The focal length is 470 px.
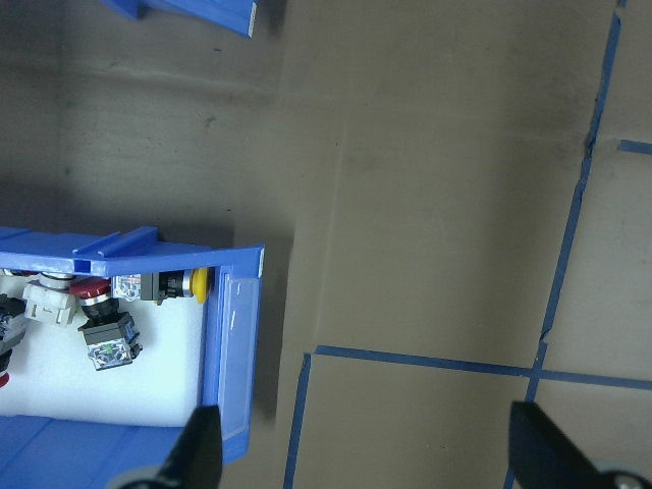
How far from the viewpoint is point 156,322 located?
1.442ft

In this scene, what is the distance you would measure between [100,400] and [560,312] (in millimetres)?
466

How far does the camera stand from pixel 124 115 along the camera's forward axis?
426 mm

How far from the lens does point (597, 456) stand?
516 mm

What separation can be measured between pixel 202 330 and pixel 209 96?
0.216 metres

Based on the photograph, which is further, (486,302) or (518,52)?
(486,302)

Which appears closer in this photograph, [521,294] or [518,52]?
[518,52]

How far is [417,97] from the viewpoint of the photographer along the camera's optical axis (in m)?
0.433

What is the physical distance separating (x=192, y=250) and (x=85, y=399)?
0.188 meters

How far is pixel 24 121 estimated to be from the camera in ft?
1.388

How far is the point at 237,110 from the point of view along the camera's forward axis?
429 millimetres

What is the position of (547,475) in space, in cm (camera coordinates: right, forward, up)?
(5.6, 12.0, -5.9)

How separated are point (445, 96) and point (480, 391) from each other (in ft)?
0.989

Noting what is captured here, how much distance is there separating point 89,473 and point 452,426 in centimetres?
34.9

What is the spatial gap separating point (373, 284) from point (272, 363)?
130mm

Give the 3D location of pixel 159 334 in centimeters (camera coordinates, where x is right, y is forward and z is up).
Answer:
(-16.0, 44.3, -8.5)

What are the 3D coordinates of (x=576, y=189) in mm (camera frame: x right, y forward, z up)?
(238, 455, 52)

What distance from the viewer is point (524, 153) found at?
44.7 cm

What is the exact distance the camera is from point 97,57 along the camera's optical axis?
0.415 meters

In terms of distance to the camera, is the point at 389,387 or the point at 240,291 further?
the point at 389,387

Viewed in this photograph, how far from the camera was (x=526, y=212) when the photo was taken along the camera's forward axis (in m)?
0.458
